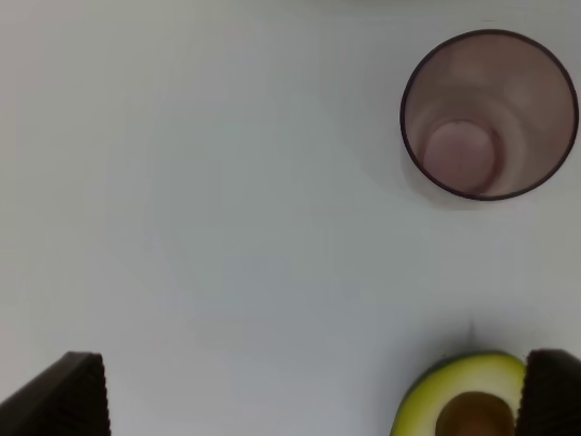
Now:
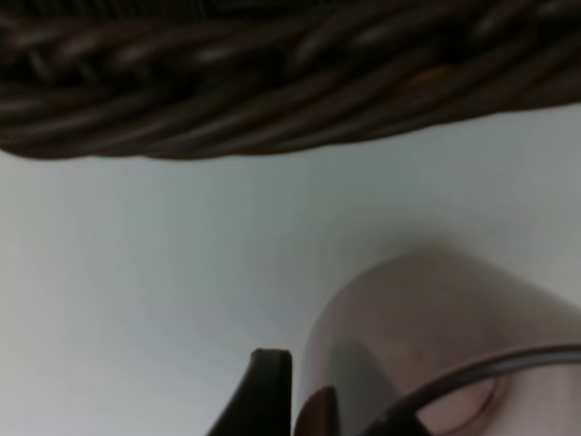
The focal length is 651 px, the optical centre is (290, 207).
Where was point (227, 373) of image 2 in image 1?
[338, 126]
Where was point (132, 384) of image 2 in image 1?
[292, 132]
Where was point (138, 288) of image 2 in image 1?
[296, 86]
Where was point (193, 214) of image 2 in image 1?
[323, 50]
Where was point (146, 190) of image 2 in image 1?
[301, 40]
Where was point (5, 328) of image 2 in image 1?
[232, 106]
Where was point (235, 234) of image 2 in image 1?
[343, 59]
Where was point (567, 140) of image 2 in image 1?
[503, 10]
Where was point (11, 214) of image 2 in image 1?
[237, 52]
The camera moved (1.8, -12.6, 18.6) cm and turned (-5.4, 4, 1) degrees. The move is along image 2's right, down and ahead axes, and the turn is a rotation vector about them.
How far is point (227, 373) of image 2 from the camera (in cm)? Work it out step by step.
Same point in image 1: (338, 126)
Lens distortion: small
Without the rotation = (338, 126) rotated by (5.4, -4, -1) degrees = (291, 63)
Shift in y = 63 - 373 = -310 px
Pixels from centre = 63 - 207 = -144 px
Depth = (focal length × move down - pixels from centre × move ahead) / shift = (651 × (-12.6) - (-144) × 18.6) / (-310) = (-8202.6 - (-2678.4)) / (-310) = -5524.2 / (-310) = 17.8 cm
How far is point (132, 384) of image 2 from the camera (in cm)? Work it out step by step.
Same point in image 1: (292, 132)
Lens distortion: small
Without the rotation = (292, 132) rotated by (5.4, -4, -1) degrees = (244, 69)
Shift in y = 69 - 384 = -315 px
Pixels from centre = 69 - 207 = -138 px
Depth = (focal length × move down - pixels from centre × move ahead) / shift = (651 × (-12.6) - (-138) × 18.6) / (-315) = (-8202.6 - (-2566.8)) / (-315) = -5635.8 / (-315) = 17.9 cm
